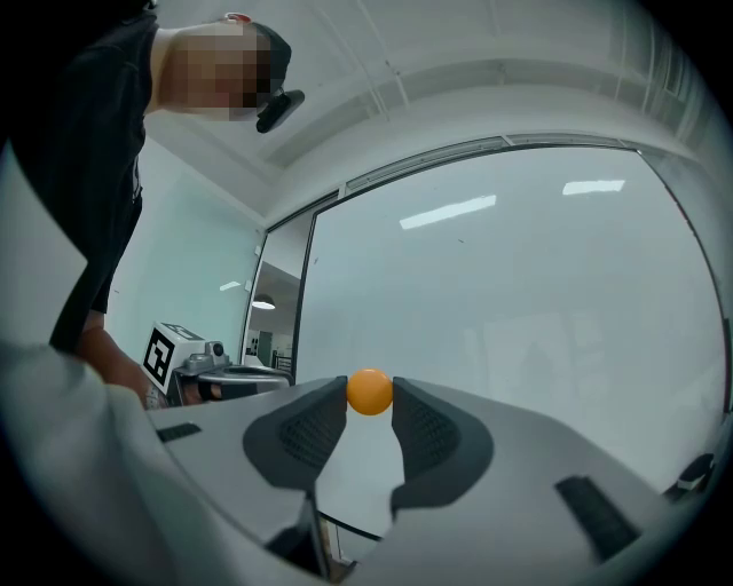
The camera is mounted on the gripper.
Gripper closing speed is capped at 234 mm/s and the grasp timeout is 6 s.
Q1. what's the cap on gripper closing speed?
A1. 234 mm/s

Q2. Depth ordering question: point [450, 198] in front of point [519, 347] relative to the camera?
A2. Nope

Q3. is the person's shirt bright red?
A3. No, it's black.

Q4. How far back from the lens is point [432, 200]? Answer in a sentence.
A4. The camera is separated from point [432, 200] by 36.7 centimetres.

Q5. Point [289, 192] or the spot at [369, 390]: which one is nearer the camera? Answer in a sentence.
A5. Out of point [289, 192] and the spot at [369, 390], closest to the camera is the spot at [369, 390].

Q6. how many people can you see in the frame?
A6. There is one person in view.

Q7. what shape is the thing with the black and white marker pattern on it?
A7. It's shaped like a cube.

